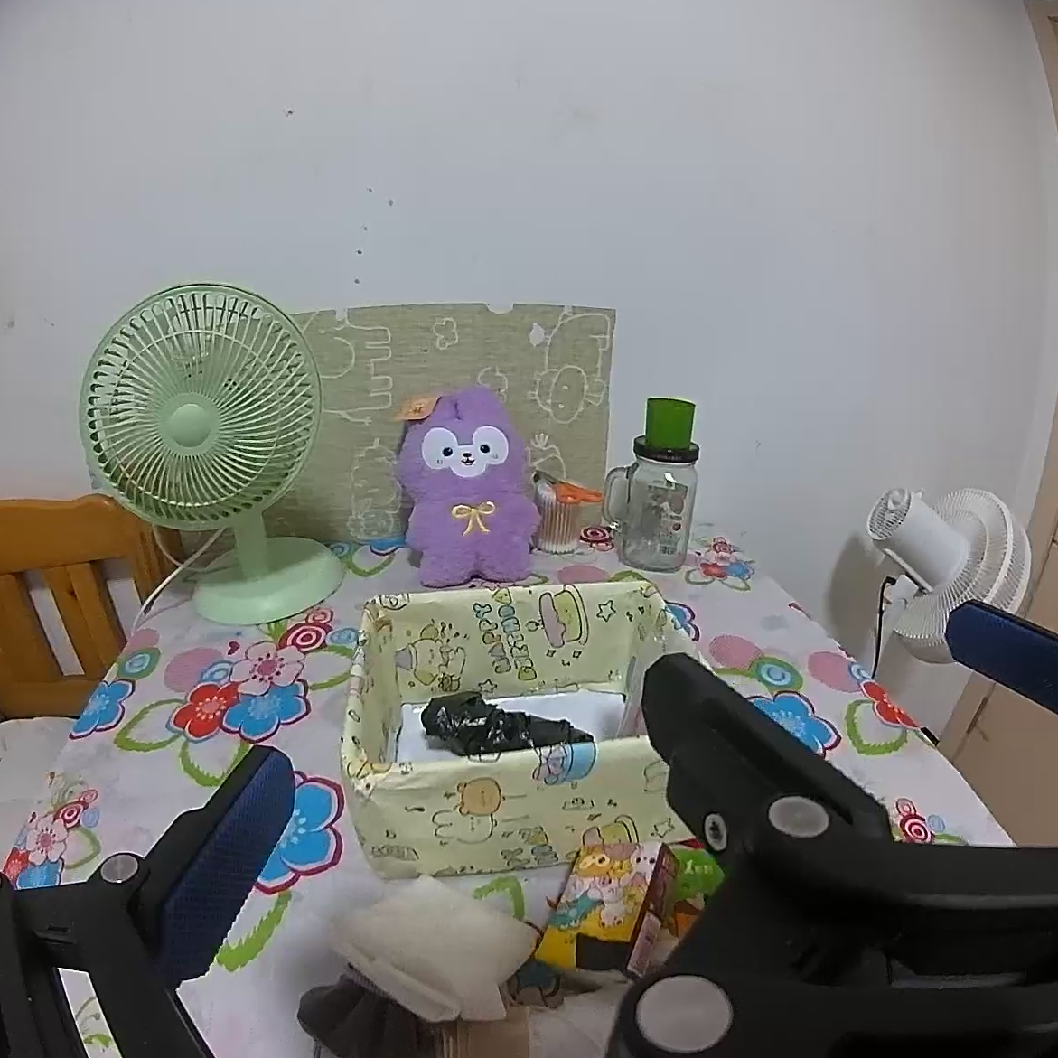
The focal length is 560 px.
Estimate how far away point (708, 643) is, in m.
0.487
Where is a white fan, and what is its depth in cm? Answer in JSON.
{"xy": [959, 558], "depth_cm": 63.5}
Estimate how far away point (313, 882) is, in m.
0.270
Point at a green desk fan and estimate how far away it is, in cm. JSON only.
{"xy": [205, 423], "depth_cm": 36.7}
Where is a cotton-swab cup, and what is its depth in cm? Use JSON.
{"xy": [559, 518], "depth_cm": 62.7}
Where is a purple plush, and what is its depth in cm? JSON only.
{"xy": [467, 495], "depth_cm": 55.4}
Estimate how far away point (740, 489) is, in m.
0.746
